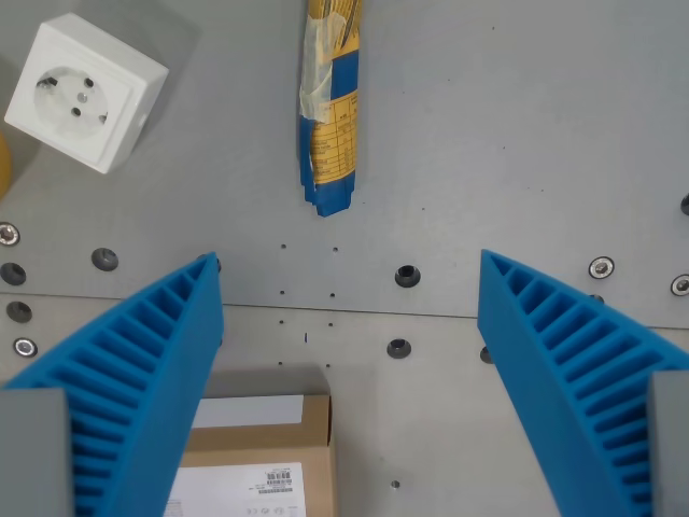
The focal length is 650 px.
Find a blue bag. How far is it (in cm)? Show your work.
Position in the image: (328, 108)
Endpoints: (299, 107), (357, 109)
Apparent size = sqrt((357 - 299)**2 + (109 - 107)**2) = 58 px
Actual size ~ 3.5 cm
Distance from the camera = focal length * actual size / apparent size = 650 * 3.5 / 58 = 39.2 cm
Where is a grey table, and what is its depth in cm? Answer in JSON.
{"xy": [517, 140], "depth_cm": 41.8}
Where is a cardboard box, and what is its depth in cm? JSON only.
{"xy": [264, 452], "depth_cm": 44.5}
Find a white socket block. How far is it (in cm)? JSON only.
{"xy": [86, 92], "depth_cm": 36.8}
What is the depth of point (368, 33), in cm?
38.8
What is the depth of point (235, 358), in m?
0.488
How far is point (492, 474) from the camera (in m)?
0.538
